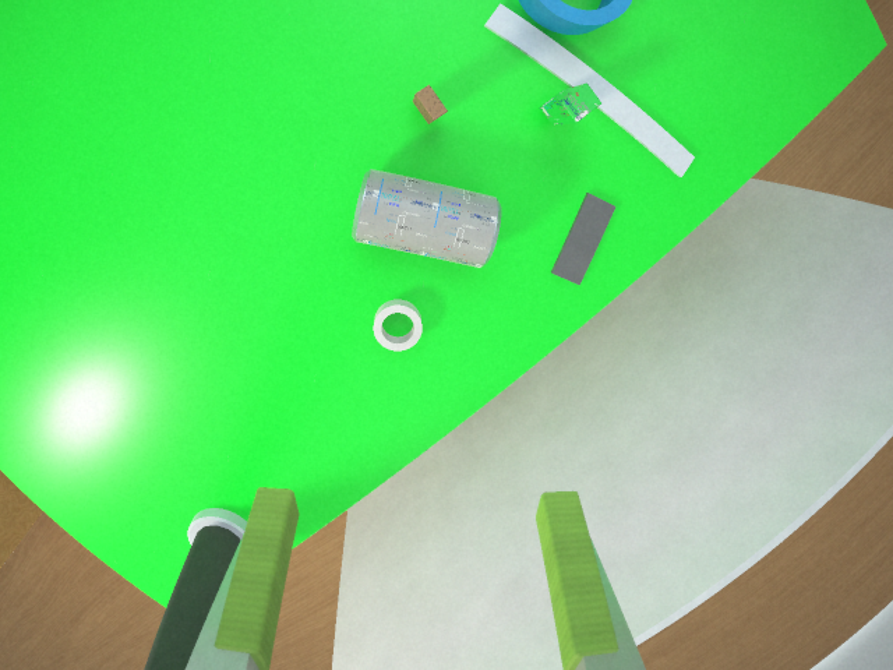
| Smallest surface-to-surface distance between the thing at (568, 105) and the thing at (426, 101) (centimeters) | 9 |
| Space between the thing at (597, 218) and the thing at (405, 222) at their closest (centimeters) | 8 |
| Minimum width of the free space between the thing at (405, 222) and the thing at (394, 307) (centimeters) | 6 |
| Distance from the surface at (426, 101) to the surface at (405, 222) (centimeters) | 10 |
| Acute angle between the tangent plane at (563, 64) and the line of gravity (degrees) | 90 |
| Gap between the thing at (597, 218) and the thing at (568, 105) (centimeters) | 7 |
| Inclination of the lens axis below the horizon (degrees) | 69 |
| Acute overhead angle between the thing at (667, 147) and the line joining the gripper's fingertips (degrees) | 32 |
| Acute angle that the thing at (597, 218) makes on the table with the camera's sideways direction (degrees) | 67 |
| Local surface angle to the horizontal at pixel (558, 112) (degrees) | 90 |
